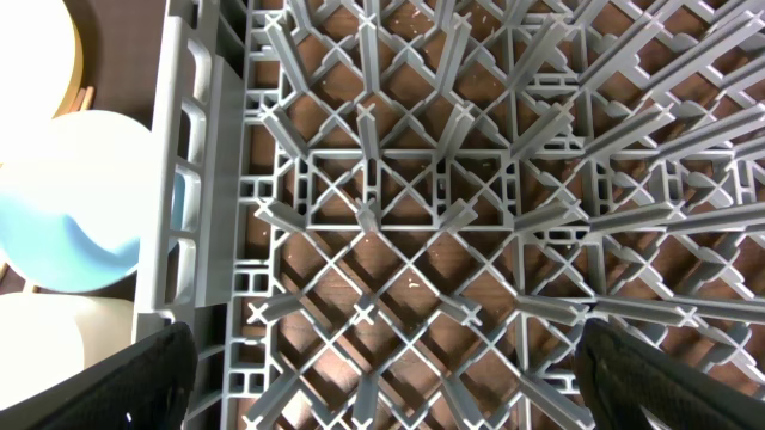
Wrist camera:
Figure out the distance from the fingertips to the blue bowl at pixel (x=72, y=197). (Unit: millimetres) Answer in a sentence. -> The gap from the gripper tips to the blue bowl at pixel (x=72, y=197) is around 301 millimetres.
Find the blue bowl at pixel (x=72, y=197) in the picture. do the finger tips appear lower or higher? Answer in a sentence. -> The finger tips are lower in the picture.
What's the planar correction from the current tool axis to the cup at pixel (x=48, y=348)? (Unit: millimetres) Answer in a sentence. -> The alignment correction needed for the cup at pixel (x=48, y=348) in the end effector's frame is 183 millimetres to the left and 85 millimetres down.
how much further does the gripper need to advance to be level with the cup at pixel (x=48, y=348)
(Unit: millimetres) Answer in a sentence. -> In the gripper's forward direction, the gap from the tips to the cup at pixel (x=48, y=348) measures 89 millimetres.
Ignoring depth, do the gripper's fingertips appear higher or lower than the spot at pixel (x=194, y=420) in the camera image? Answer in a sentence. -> In the camera image, the gripper's fingertips appear higher than the spot at pixel (x=194, y=420).
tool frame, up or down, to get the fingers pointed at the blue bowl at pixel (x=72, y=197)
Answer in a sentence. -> For pointing at the blue bowl at pixel (x=72, y=197), the required vertical shift in the tool frame is down.
